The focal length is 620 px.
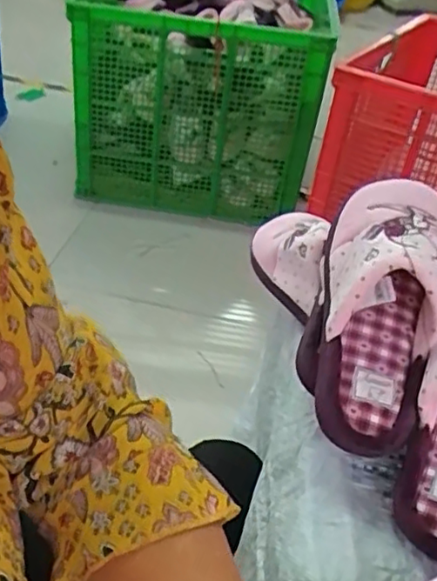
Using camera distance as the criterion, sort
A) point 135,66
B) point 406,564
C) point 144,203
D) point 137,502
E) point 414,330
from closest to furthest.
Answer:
point 137,502, point 406,564, point 414,330, point 135,66, point 144,203

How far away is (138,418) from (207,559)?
8.3cm

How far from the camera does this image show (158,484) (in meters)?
0.312

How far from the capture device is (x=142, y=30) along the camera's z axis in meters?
1.412

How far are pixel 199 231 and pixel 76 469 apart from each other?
1356mm

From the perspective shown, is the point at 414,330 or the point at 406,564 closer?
the point at 406,564

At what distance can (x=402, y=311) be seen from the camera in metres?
0.502

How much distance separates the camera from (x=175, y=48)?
141.3cm

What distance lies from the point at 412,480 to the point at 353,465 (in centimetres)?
4.7

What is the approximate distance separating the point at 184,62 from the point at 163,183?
12.93 inches

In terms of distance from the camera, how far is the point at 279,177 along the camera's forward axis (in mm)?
1595

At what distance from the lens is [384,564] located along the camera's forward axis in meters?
0.424

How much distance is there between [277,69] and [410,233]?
1051 mm

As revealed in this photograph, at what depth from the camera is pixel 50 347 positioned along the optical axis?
303 millimetres

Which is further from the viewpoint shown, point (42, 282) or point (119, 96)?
point (119, 96)

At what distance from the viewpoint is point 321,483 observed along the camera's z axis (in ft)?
1.558

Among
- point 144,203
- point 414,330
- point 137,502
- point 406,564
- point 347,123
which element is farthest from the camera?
point 144,203

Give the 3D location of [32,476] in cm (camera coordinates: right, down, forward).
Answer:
(-9.6, 9.6, 31.5)

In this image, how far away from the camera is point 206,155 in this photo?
160.7cm

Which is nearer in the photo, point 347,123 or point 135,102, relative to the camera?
point 347,123

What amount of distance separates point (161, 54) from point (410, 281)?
110.6cm

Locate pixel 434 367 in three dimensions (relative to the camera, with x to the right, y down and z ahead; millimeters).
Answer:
(157, 56, 459)

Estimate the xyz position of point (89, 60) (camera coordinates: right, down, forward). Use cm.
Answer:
(-30.5, -54.3, 146.6)
